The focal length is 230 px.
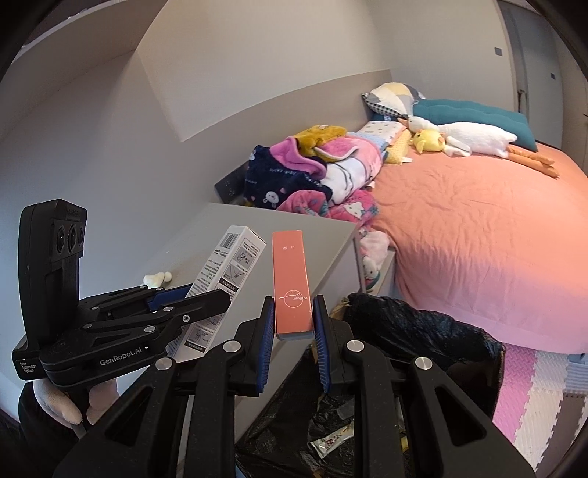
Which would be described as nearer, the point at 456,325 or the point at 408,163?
the point at 456,325

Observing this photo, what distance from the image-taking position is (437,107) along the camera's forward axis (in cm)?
120.6

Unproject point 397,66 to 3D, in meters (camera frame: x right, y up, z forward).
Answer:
(1.177, 2.063, 1.750)

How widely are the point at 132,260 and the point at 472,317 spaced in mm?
1173

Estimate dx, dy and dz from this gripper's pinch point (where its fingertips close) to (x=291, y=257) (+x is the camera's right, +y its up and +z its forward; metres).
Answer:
(-0.003, 0.031, 0.001)

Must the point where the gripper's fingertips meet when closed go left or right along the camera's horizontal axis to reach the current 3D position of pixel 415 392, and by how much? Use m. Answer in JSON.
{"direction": "right", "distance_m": 0.038}

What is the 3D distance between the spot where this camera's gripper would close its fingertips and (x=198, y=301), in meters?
0.068

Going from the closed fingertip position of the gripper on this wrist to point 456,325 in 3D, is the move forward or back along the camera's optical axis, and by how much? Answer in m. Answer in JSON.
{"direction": "forward", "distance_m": 0.148}

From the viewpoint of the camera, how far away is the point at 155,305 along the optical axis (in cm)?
15.4

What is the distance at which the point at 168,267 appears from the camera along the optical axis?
1.598ft

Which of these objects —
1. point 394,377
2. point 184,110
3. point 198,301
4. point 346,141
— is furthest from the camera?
point 346,141

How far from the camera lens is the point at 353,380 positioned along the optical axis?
6.5cm

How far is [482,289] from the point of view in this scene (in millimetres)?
565

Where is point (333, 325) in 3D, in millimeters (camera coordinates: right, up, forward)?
(17, -34, 95)

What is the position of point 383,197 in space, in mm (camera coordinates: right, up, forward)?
(369, 209, 874)

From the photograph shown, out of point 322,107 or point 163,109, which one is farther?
point 322,107

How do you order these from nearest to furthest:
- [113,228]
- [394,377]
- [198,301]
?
1. [394,377]
2. [198,301]
3. [113,228]

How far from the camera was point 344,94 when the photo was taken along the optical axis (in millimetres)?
1179

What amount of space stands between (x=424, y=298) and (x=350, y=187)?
20.06 inches

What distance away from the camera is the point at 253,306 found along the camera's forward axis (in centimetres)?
33.0

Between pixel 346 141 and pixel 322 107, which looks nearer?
pixel 346 141

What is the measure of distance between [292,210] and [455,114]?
1503 millimetres

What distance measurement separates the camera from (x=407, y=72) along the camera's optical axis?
1.748 meters

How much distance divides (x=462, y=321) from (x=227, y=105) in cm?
119.3

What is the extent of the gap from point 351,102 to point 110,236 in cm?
151.1

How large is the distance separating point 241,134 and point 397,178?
28.25 inches

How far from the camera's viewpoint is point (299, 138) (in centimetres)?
72.5
